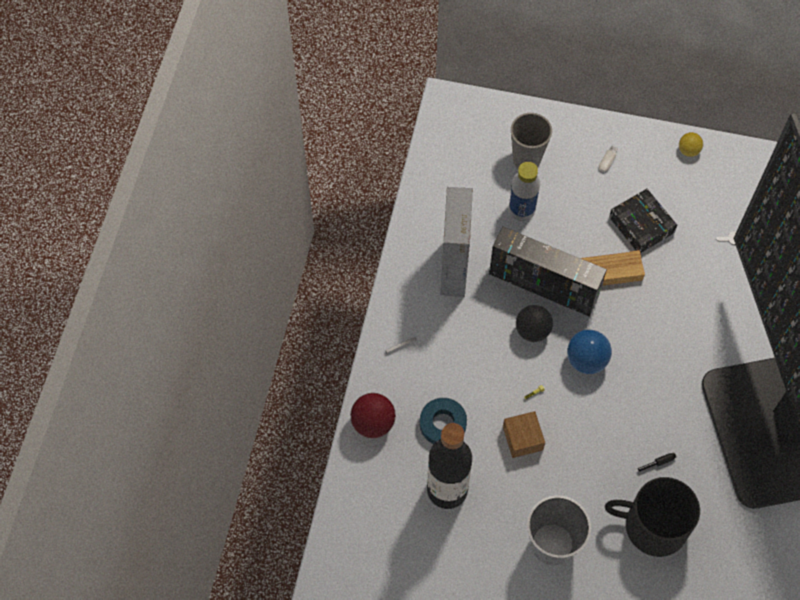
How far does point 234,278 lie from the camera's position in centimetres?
222.8

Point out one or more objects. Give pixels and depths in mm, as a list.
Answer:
- box (456, 241): 1951 mm
- ball (373, 415): 1951 mm

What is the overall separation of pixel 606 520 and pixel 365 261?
106.6cm

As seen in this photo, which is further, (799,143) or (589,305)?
(589,305)

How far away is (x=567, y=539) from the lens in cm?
193.3

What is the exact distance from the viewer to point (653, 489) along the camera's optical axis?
192.6 centimetres

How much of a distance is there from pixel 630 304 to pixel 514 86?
0.573 meters

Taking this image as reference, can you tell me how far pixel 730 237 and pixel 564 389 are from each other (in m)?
0.377

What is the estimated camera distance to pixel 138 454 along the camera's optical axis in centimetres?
185.8

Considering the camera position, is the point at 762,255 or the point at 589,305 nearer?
the point at 762,255

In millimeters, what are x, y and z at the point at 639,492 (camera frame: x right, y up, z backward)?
(331, -266, -1879)

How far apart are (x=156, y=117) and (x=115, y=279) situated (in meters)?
0.205

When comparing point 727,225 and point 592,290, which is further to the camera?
point 727,225

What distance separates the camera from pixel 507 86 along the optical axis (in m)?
2.489

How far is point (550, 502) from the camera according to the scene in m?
1.881

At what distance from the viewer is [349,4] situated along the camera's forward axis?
10.367 feet

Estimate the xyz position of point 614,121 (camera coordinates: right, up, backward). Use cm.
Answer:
(35.5, 29.5, -224.5)

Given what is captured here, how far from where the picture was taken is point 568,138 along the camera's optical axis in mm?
2231
